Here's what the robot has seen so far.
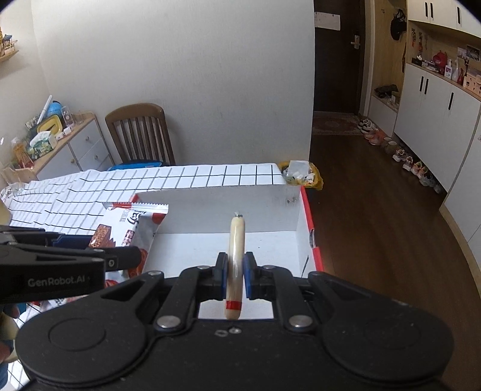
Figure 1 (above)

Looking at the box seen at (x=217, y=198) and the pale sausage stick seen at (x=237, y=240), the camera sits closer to the pale sausage stick.
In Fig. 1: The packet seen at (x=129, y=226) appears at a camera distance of 18 cm.
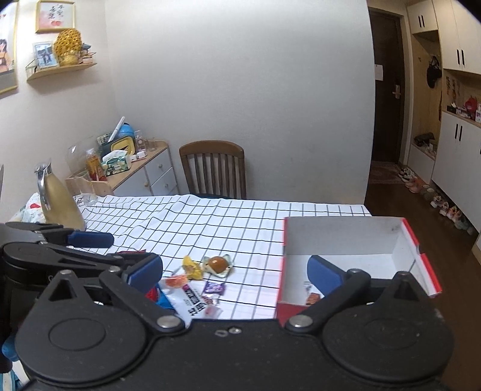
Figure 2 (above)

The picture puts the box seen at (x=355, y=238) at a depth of 43 cm.
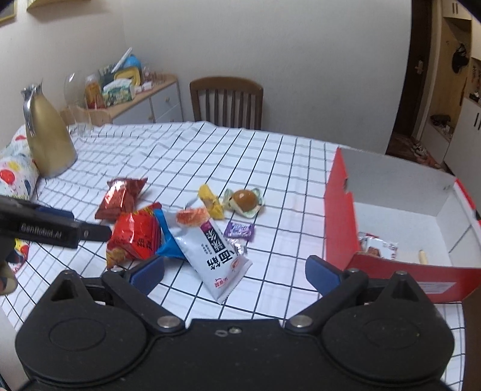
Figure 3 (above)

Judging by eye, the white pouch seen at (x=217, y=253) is 26 cm from the camera.
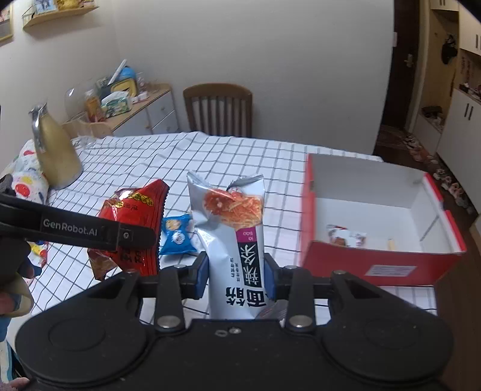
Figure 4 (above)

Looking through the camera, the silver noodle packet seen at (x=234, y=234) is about 12 cm away.
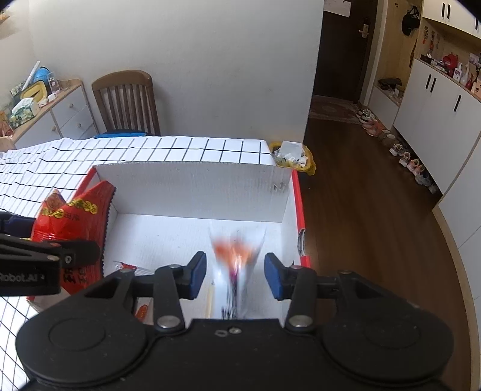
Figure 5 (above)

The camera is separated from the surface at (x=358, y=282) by 8 cm.
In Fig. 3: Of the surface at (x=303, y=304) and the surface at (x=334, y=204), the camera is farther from the surface at (x=334, y=204).
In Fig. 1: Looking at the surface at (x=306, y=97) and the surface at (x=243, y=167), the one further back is the surface at (x=306, y=97).
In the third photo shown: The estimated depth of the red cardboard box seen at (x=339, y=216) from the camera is 26 cm.
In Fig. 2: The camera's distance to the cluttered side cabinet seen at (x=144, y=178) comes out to 111 cm.
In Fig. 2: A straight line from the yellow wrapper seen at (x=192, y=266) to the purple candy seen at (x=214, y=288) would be 7 cm long.
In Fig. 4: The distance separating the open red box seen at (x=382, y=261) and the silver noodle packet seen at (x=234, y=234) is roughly 24 cm.
